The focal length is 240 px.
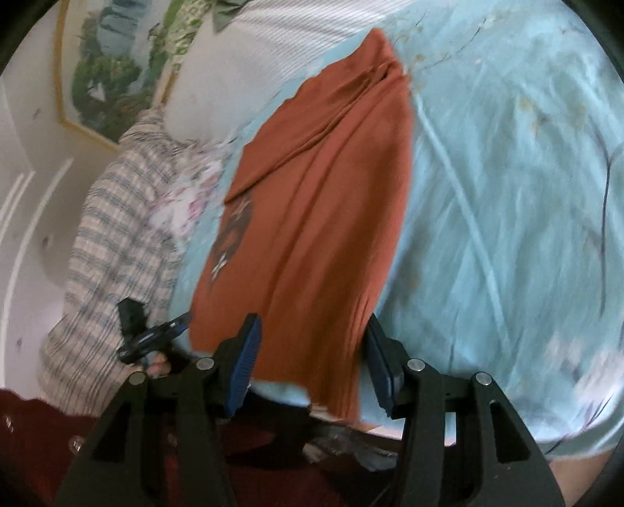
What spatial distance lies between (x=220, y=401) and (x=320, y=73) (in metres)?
0.543

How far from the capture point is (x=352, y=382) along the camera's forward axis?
0.103m

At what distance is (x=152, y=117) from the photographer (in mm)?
799

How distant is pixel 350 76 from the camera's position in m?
0.311

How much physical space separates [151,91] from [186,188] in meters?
0.669

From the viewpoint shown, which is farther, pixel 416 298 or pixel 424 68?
pixel 424 68

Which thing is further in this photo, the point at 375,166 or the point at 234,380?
the point at 375,166

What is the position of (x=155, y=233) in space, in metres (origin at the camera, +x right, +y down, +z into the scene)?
(-0.569, -0.091, 0.768)

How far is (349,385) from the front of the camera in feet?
0.336

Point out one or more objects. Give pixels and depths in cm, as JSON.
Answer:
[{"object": "striped blue-and-cream cloth", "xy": [113, 249], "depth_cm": 60.8}]

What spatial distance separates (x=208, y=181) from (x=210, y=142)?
0.198 metres

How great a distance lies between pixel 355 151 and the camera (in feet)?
0.640

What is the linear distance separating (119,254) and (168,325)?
19.21 inches

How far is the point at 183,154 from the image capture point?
86.6 centimetres

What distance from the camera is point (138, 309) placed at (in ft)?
1.302

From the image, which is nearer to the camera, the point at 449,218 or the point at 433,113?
the point at 449,218

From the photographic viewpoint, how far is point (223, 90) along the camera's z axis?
1.929 ft

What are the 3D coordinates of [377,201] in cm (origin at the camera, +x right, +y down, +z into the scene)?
(4.4, -3.7, 14.7)
